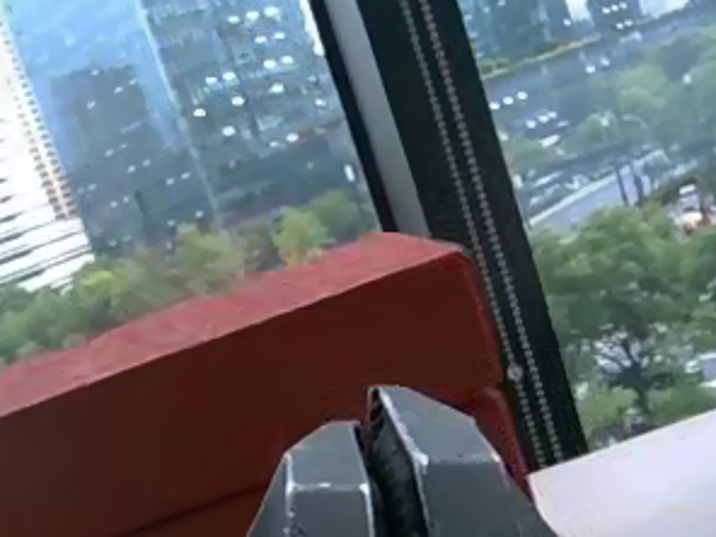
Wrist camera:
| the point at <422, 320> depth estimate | 0.278 m. |
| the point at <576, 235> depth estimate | 0.824 m. |
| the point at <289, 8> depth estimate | 0.849 m. |
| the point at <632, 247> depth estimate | 0.836 m. |
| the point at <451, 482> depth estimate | 0.074 m. |
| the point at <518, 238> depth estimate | 0.706 m. |
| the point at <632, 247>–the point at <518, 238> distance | 0.175 m. |
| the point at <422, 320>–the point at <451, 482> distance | 0.204 m. |
